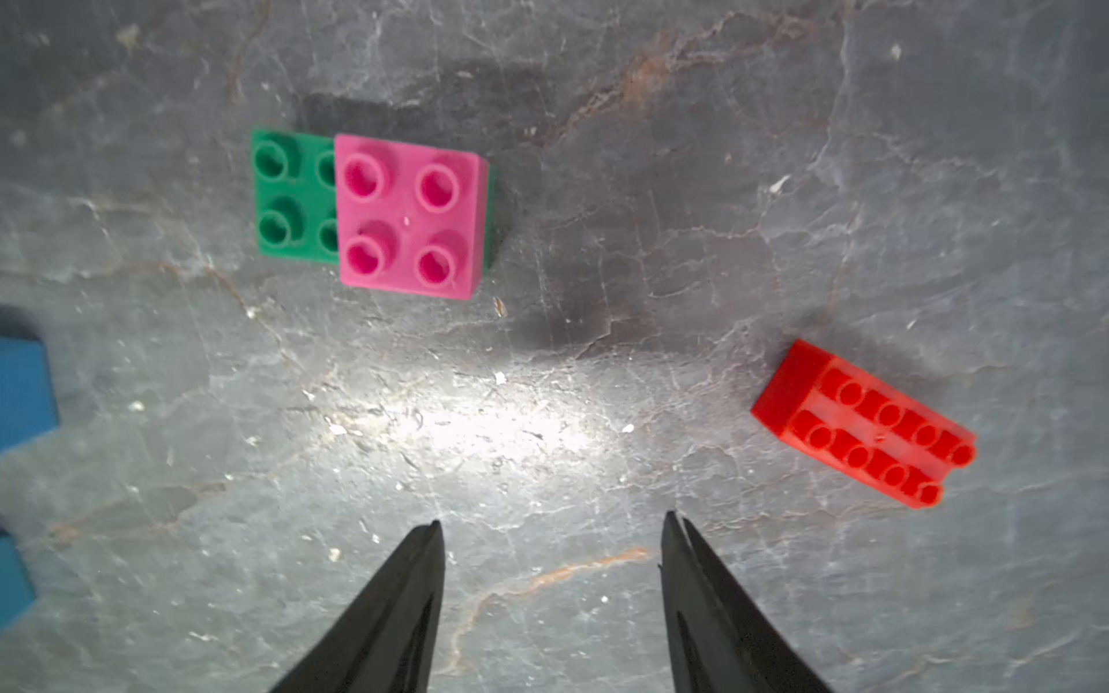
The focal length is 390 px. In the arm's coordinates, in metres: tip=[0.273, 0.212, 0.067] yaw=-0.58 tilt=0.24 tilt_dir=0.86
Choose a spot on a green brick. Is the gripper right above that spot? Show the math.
Green brick: pixel (294, 160)
Spot straight below the gripper: (556, 441)
Error right in the image ≈ -0.072 m
Error up in the image ≈ 0.089 m
Image right, in the arm's axes = (cos(yaw), sin(yaw)) = (cos(-0.58), sin(-0.58)) = (0.836, -0.548)
Image up, in the arm's axes = (-sin(yaw), cos(yaw)) = (0.548, 0.836)
Move = error right × image right + error up × image up = -0.072 × (0.836, -0.548) + 0.089 × (0.548, 0.836) = (-0.011, 0.114) m
New position = tip + move = (0.273, 0.212) + (-0.011, 0.114) = (0.262, 0.326) m
Distance to move = √((-0.011)² + 0.114²) = 0.115 m
Lined up (within 0.02 m)? 0.115 ≥ 0.02, so no
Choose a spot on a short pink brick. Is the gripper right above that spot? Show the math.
Short pink brick: pixel (410, 191)
Spot straight below the gripper: (556, 441)
Error right in the image ≈ -0.036 m
Error up in the image ≈ 0.080 m
Image right, in the arm's axes = (cos(yaw), sin(yaw)) = (cos(-0.58), sin(-0.58)) = (0.836, -0.548)
Image up, in the arm's axes = (-sin(yaw), cos(yaw)) = (0.548, 0.836)
Move = error right × image right + error up × image up = -0.036 × (0.836, -0.548) + 0.080 × (0.548, 0.836) = (0.014, 0.087) m
New position = tip + move = (0.273, 0.212) + (0.014, 0.087) = (0.287, 0.299) m
Distance to move = √(0.014² + 0.087²) = 0.088 m
Lined up (within 0.02 m)? 0.088 ≥ 0.02, so no
